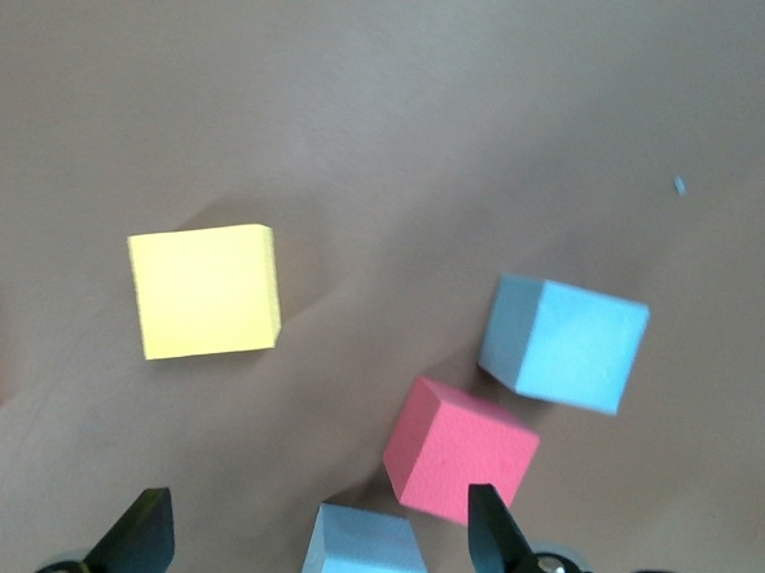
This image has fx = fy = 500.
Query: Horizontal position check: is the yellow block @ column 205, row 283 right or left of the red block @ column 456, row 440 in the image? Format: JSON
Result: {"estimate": "left"}
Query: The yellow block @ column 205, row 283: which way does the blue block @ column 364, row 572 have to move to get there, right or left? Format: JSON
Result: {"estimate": "left"}
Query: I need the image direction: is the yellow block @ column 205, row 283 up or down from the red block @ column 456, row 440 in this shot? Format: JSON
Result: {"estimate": "up"}
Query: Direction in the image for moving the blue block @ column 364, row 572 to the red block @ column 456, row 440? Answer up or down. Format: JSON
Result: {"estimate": "up"}
